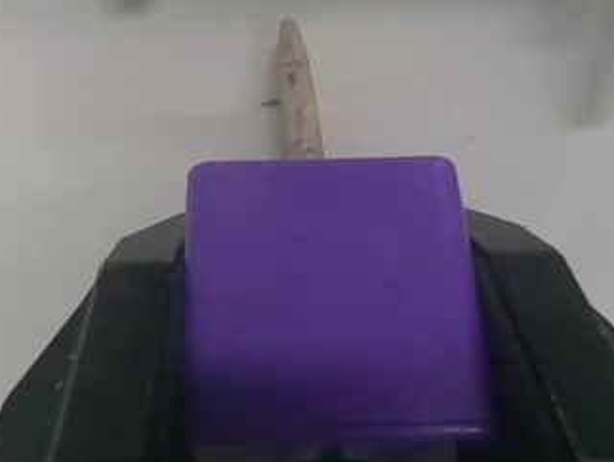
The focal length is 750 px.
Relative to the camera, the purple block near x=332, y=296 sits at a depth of seven centimetres.
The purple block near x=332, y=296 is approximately three centimetres in width.
